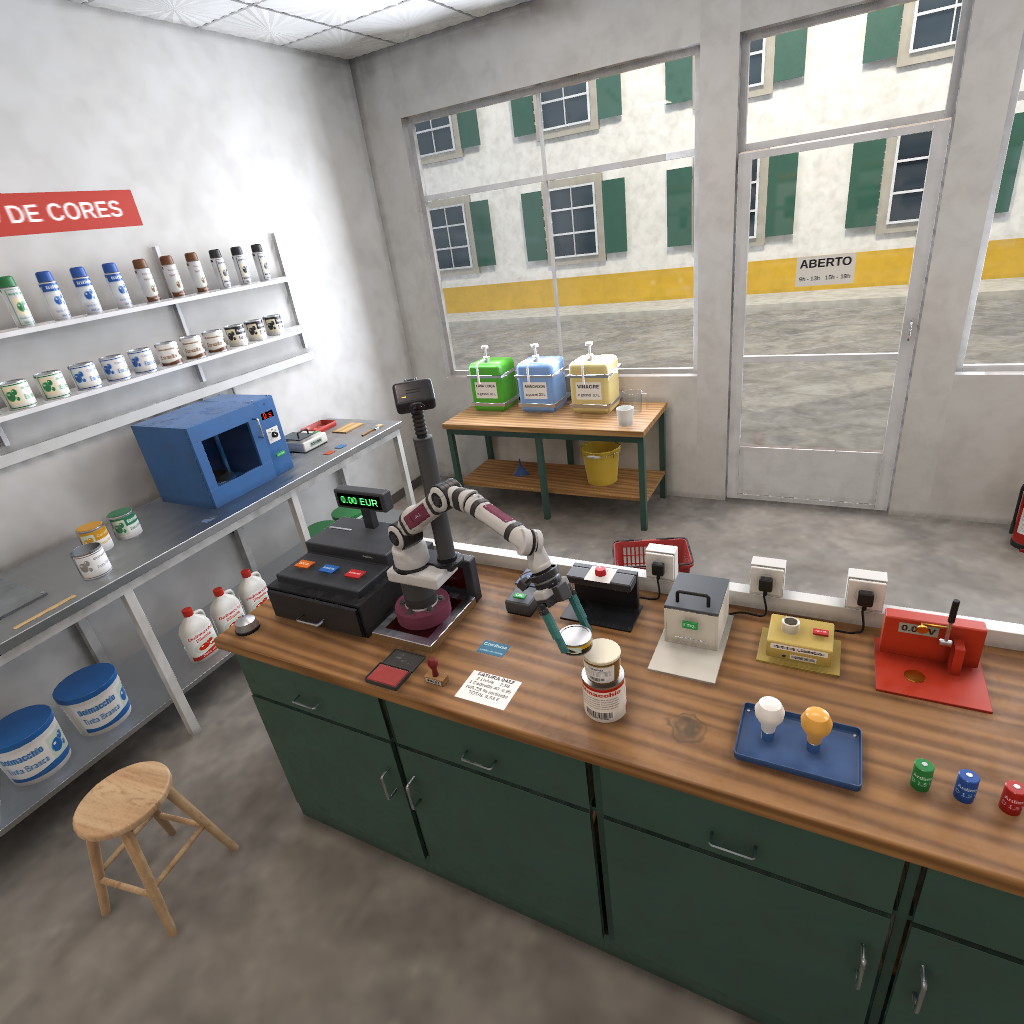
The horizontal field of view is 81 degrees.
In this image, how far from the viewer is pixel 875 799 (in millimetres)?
1162

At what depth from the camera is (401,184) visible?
14.134 ft

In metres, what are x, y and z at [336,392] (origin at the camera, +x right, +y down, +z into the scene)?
(-1.259, -0.857, 4.279)

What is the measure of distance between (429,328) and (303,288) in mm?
1090

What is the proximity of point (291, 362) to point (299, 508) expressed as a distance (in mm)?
1152

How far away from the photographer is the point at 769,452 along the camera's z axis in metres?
4.015

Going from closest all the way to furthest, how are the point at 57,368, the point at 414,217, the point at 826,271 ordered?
the point at 57,368 → the point at 826,271 → the point at 414,217

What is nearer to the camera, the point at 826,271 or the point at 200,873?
the point at 200,873

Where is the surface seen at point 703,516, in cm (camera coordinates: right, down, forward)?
(131.7, 3.1, 410.3)

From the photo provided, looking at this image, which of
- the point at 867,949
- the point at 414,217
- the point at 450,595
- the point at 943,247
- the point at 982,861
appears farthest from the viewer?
the point at 414,217

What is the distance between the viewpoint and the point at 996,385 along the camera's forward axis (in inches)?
128.61

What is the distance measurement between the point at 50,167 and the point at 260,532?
81.76 inches

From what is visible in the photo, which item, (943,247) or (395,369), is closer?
(943,247)

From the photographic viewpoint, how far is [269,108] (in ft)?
11.714

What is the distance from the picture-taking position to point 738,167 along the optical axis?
11.056 ft

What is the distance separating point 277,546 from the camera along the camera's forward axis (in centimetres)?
394.8

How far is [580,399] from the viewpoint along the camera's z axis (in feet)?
13.384

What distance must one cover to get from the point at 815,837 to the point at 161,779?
2004 millimetres

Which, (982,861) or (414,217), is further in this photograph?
(414,217)

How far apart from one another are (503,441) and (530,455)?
0.258 meters

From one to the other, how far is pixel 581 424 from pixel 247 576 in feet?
7.291

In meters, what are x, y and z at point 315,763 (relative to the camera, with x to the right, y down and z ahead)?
(-0.681, 0.871, 2.066)

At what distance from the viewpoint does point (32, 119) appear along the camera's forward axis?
100.73 inches
